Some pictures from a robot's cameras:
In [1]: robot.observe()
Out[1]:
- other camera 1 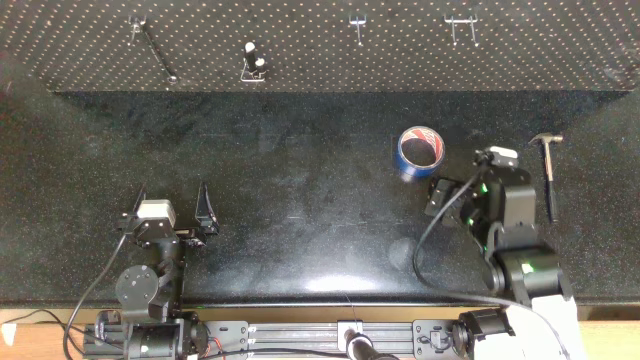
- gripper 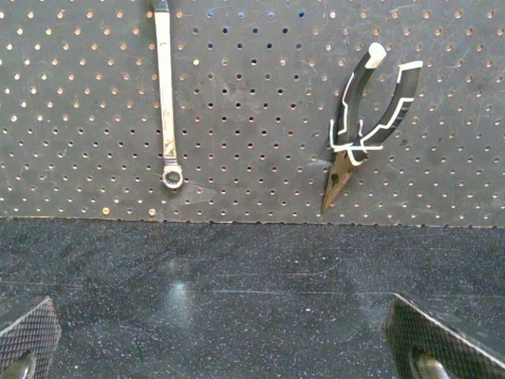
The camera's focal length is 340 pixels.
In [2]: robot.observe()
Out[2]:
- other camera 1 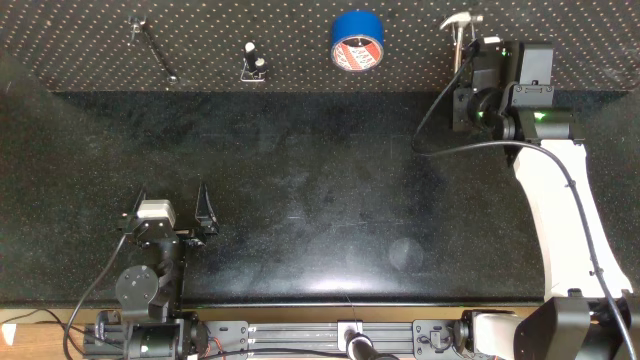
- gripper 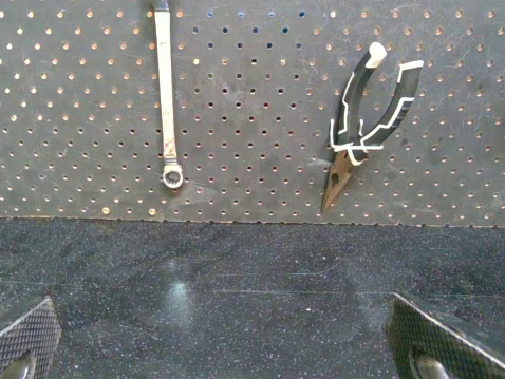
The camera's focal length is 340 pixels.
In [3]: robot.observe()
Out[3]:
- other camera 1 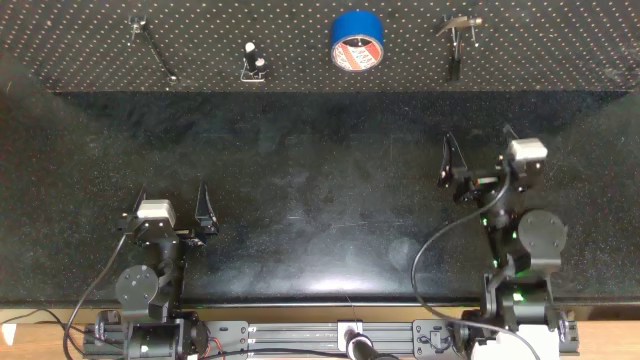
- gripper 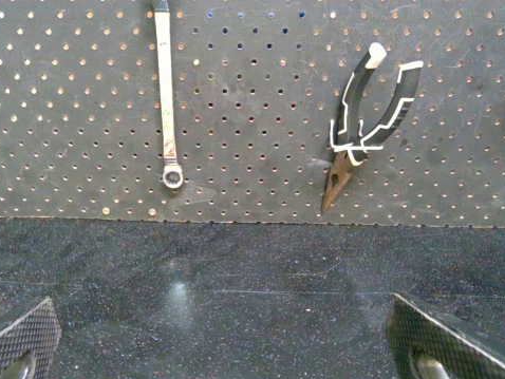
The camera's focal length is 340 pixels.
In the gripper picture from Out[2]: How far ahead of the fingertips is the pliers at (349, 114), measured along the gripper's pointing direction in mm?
255 mm
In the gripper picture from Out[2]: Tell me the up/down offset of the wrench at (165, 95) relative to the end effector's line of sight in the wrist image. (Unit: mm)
12 mm up
